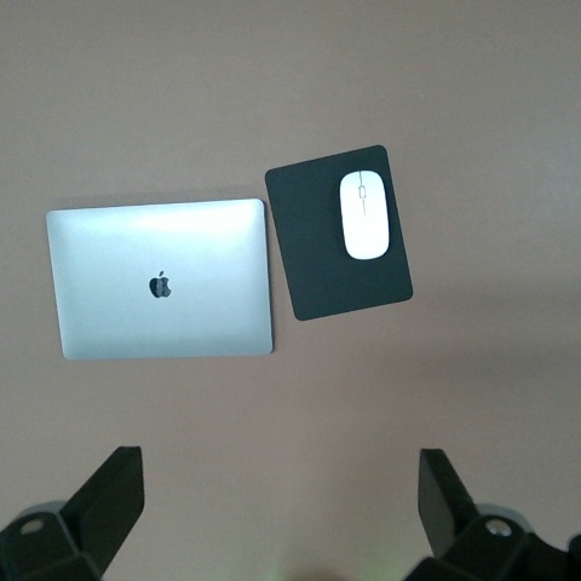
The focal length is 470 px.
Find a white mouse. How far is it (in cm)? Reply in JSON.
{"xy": [363, 199], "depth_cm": 59.6}
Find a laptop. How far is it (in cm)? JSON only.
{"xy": [159, 279], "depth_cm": 64.7}
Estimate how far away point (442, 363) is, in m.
0.648
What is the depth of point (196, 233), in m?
0.634
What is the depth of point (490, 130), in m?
0.602
